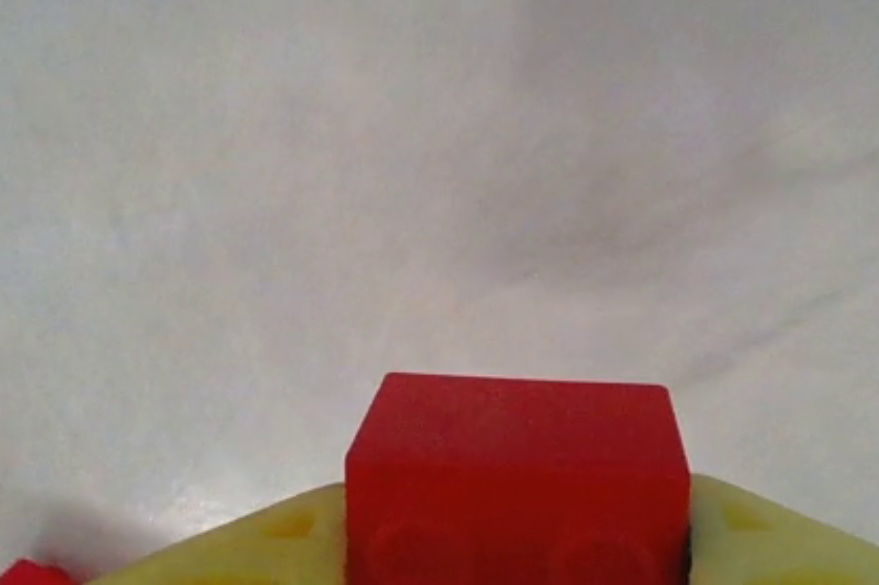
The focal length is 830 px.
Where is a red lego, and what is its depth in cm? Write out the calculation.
Location: (518, 508)
Endpoints: (348, 547), (686, 547)
Apparent size = 686 - 348 = 338 px
Actual size ≈ 3.1 cm
Distance from the camera = focal length × actual size / apparent size = 830 × 3.1 / 338 = 7.6 cm
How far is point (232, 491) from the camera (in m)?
0.189
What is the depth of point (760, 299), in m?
0.174
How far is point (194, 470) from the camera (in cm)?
18.9
